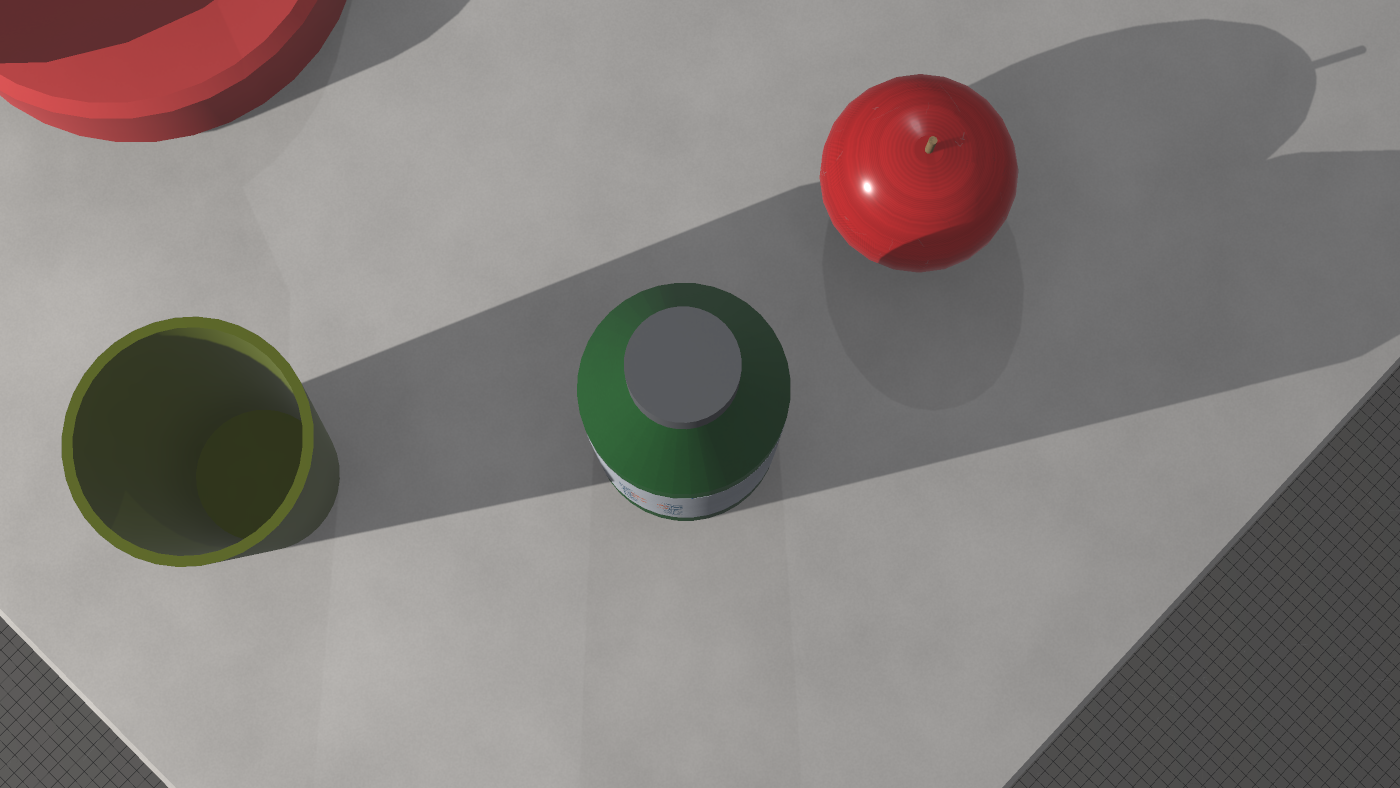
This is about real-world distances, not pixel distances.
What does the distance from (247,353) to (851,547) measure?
0.652 ft

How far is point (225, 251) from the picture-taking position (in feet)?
2.08

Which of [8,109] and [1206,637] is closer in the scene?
[8,109]

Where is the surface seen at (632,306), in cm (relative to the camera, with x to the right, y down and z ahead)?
(-1.8, -2.4, 53.2)

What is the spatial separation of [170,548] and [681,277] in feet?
0.61

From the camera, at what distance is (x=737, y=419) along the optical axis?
516 mm

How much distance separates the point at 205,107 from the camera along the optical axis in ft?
2.02

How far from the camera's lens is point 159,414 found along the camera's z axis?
1.903 ft

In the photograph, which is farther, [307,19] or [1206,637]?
[1206,637]

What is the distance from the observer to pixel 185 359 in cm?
56.0

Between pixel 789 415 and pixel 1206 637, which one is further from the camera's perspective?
pixel 1206 637

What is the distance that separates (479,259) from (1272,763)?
1.04m

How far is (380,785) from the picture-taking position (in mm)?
610

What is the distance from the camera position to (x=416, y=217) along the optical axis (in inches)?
25.03

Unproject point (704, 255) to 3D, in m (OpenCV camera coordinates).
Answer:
(0.001, -0.045, 0.634)

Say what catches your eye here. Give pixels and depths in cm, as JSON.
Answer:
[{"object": "cup", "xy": [197, 446], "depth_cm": 61.6}]

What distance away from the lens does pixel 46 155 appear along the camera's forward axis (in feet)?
2.10

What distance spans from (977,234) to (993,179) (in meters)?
0.02
